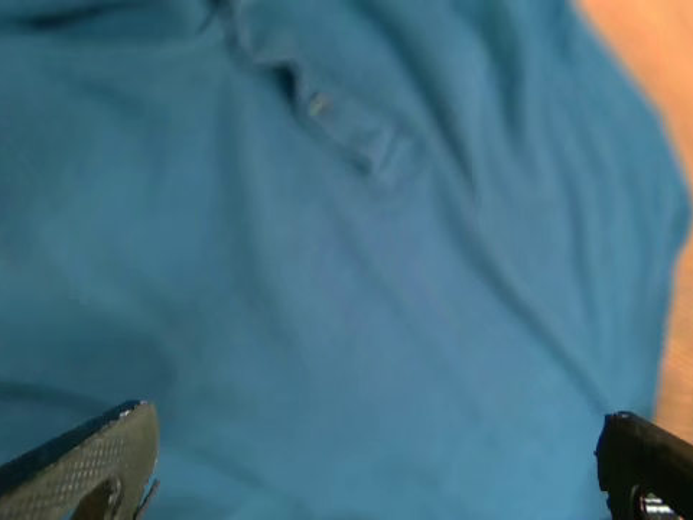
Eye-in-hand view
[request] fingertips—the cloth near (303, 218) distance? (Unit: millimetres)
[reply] Estimated at 165 millimetres.
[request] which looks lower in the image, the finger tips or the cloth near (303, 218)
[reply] In the image, the finger tips appear lower than the cloth near (303, 218).
